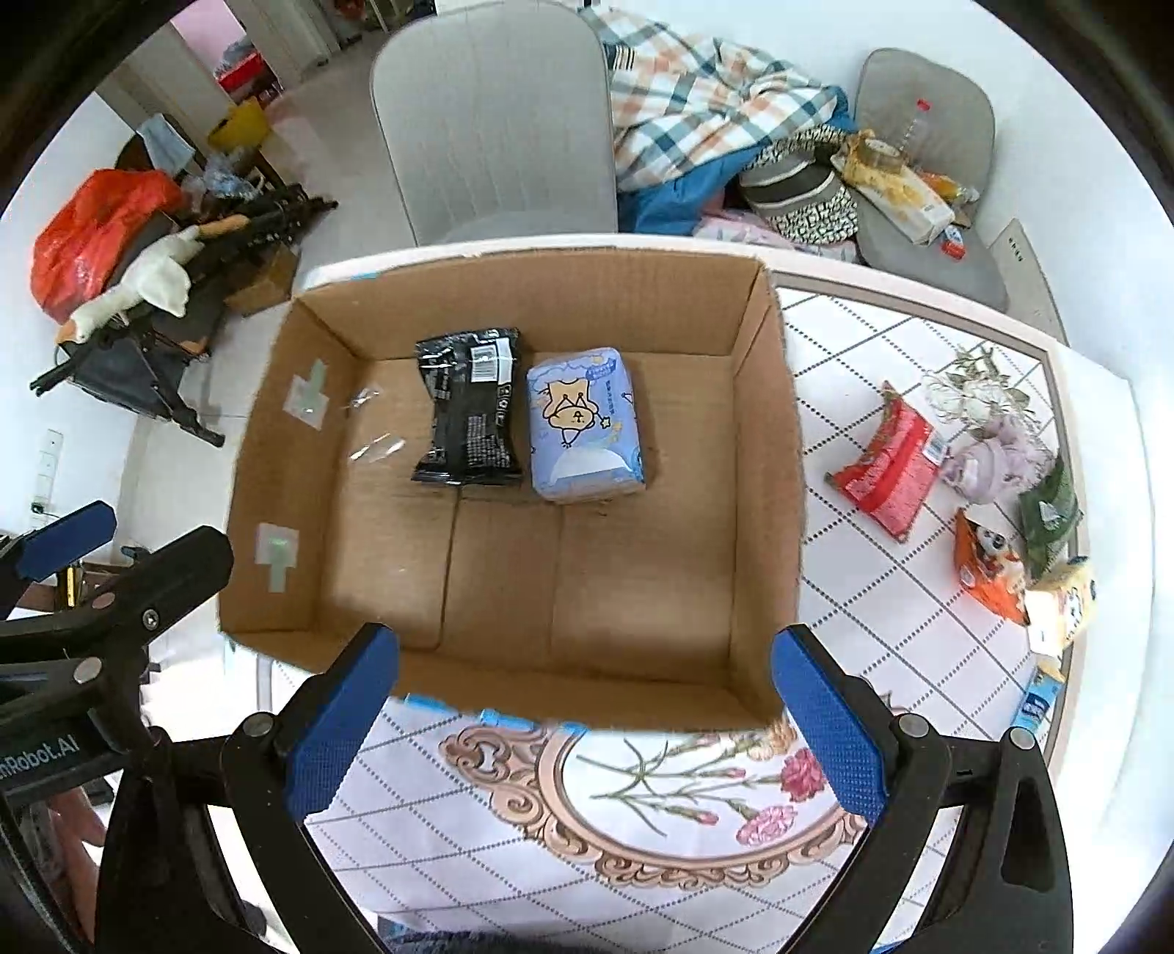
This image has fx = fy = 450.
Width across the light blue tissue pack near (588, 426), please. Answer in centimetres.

It measures about 7.1 centimetres.

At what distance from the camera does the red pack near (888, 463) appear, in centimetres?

Close to 26.6 centimetres.

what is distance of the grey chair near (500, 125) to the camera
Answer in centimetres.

Maybe 52.5 centimetres.

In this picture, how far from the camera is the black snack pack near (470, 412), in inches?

The depth is 12.1 inches.

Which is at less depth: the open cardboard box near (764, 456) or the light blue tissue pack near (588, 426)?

The open cardboard box is the nearer one.

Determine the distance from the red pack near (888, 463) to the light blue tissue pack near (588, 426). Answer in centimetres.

Roughly 21.5 centimetres in a straight line.

